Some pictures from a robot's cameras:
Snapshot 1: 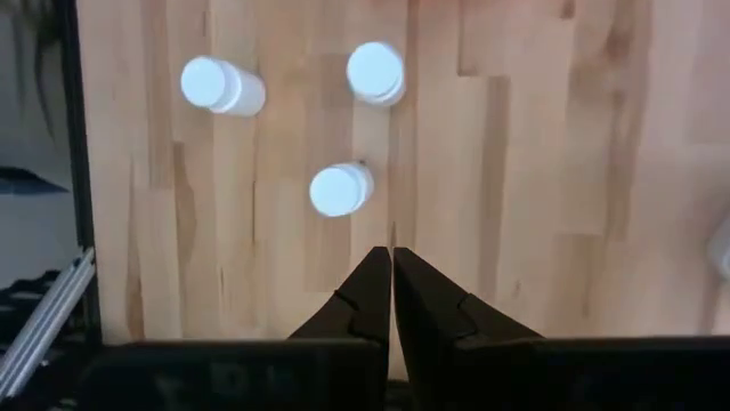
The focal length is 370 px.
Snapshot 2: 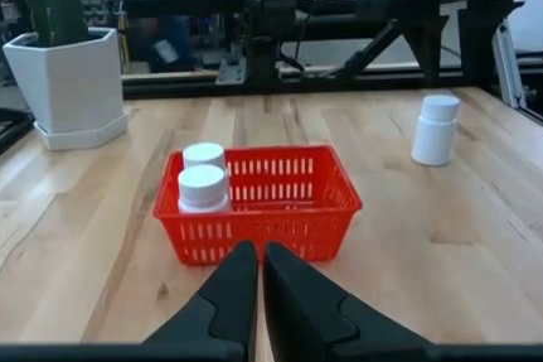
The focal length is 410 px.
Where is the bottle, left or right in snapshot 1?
left
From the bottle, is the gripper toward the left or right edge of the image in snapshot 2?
left
